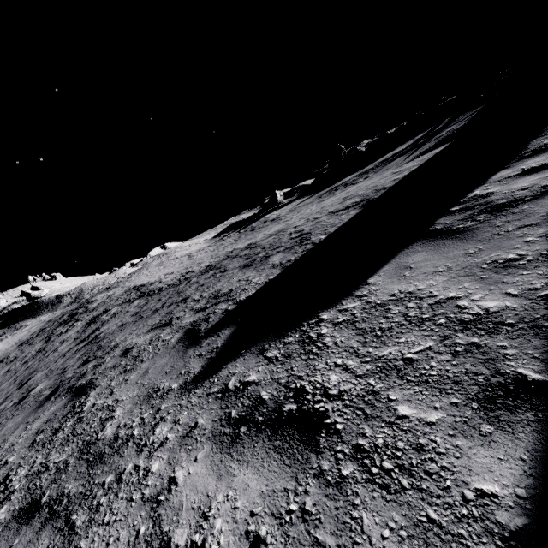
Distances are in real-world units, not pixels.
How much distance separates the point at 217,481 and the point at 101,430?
2.39 meters

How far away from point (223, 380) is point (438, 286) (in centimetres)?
236

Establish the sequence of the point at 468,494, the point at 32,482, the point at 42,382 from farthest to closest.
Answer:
the point at 42,382, the point at 32,482, the point at 468,494

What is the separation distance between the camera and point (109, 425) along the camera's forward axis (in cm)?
339

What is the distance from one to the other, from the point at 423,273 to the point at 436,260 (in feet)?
0.87

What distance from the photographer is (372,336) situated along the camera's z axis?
2391mm

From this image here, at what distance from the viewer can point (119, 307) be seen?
18359 millimetres

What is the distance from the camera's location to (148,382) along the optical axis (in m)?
4.00

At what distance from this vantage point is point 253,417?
87.4 inches

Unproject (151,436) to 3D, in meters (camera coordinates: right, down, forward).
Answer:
(-1.22, 1.61, 2.71)

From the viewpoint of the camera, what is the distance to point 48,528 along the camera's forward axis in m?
2.24

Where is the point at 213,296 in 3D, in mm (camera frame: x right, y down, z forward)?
(-1572, 591, 7137)

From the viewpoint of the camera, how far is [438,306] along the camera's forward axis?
2303 millimetres

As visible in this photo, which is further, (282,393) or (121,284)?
(121,284)

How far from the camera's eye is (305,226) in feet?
33.7

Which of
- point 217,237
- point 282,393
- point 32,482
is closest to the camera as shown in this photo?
point 282,393

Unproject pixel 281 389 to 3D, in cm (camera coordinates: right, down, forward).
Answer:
(6, 99, 236)

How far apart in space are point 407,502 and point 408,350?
1004 millimetres

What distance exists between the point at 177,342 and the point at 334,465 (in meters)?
4.06

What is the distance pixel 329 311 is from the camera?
10.5 feet

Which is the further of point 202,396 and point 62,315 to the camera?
point 62,315

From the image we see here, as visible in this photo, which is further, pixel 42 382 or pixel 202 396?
pixel 42 382

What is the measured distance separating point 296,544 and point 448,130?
16.7 meters
